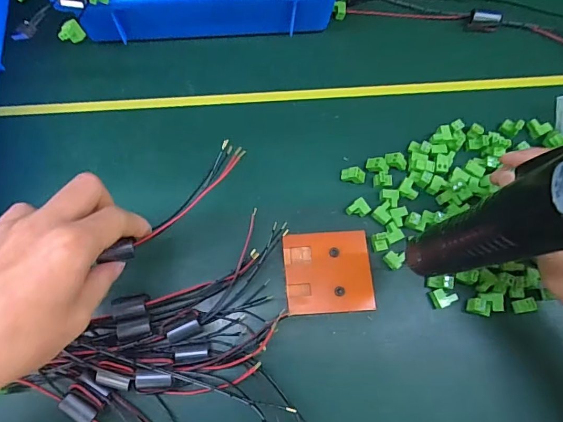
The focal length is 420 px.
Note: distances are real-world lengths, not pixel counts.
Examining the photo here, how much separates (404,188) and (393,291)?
0.325ft

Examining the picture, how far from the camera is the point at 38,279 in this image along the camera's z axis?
21.5cm

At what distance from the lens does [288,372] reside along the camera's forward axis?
1.190 ft

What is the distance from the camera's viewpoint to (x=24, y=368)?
213 mm

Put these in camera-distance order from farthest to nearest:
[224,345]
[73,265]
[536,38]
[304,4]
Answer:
[536,38]
[304,4]
[224,345]
[73,265]

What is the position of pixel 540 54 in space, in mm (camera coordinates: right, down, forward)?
(282, -171, 483)

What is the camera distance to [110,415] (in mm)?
333

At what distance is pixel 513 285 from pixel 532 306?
0.02 metres

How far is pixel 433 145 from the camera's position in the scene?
426mm

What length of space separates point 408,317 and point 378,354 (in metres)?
0.04

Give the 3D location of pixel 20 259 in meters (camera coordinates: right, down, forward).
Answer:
(-0.143, 0.027, 0.219)

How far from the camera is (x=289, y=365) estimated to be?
0.36m

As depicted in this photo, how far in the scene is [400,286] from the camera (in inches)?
15.42

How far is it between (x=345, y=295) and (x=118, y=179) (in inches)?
9.65

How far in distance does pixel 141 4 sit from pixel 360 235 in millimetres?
300

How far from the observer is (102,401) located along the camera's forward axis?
33.0cm

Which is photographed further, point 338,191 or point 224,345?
point 338,191

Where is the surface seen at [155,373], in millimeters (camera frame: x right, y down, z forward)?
(-100, 130, 327)

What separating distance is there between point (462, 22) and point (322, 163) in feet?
0.76

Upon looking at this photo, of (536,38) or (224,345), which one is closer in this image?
(224,345)

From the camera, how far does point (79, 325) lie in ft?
0.81

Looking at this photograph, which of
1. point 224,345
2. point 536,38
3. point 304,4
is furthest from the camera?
point 536,38

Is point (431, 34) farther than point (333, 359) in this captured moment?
Yes
